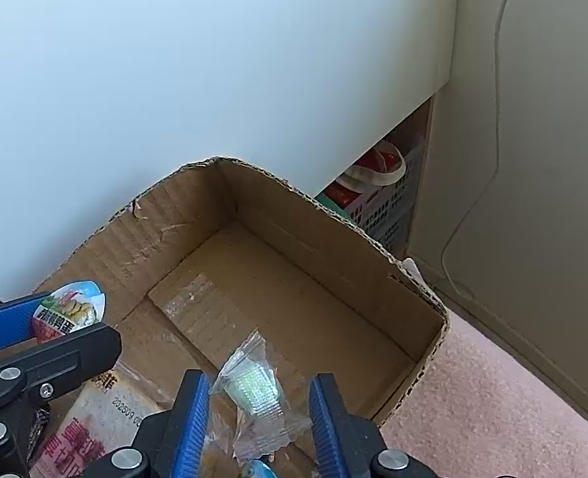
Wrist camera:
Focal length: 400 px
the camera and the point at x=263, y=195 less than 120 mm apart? No.
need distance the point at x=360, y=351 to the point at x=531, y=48 457 mm.
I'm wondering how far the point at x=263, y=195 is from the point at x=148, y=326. 108 mm.
